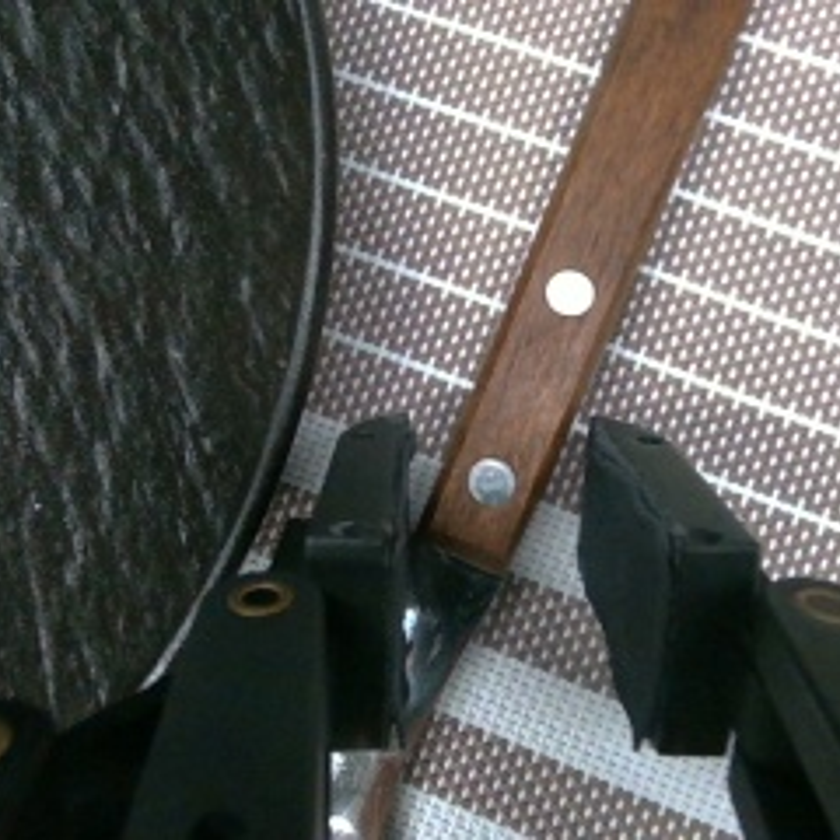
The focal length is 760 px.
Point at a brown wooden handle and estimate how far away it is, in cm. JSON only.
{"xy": [673, 43], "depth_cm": 9.0}
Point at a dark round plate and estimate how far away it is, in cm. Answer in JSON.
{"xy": [8, 190], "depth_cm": 10.7}
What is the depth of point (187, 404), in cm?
9.5
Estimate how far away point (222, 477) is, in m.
0.09
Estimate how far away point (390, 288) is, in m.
0.12
